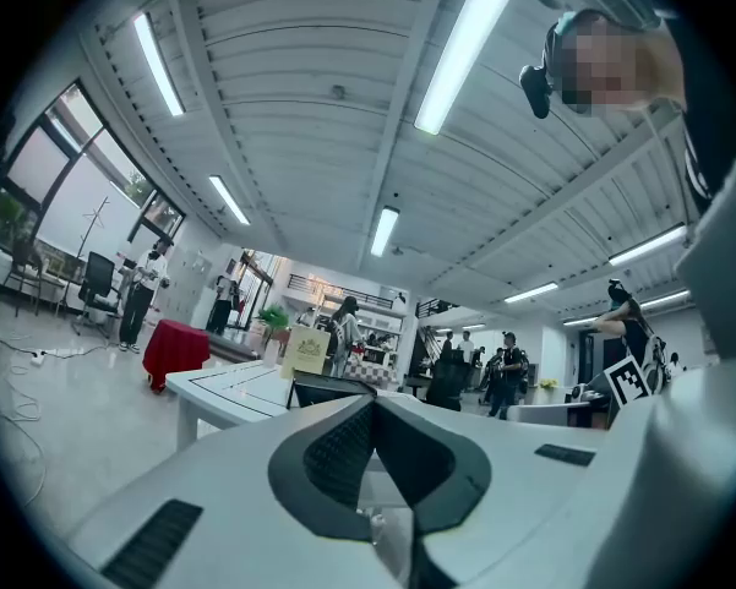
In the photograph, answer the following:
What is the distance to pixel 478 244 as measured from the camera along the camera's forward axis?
2.755 m

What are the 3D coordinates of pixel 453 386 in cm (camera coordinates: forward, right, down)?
(197.9, 103.9, 112.6)

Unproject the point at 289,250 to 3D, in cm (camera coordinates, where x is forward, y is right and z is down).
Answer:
(436.7, -194.3, -109.4)

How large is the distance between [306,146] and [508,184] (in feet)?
7.828

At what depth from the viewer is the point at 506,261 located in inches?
114.05

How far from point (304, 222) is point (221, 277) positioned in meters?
2.870

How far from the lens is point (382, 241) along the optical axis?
2746 mm

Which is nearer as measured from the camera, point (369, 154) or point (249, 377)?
point (249, 377)

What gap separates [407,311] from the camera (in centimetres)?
429.1

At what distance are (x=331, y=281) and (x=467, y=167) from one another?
11.740 feet

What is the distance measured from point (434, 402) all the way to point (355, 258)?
129.98 inches

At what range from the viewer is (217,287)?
4056 mm

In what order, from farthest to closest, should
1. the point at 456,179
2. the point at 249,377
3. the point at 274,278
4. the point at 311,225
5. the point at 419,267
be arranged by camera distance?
the point at 274,278 > the point at 419,267 > the point at 311,225 > the point at 456,179 > the point at 249,377

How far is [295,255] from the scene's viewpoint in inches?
171.59

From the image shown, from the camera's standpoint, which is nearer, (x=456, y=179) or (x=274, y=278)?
(x=456, y=179)

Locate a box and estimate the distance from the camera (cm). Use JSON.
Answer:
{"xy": [323, 387], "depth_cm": 46.5}

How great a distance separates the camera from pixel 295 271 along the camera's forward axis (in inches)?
173.96

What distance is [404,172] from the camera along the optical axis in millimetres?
1927
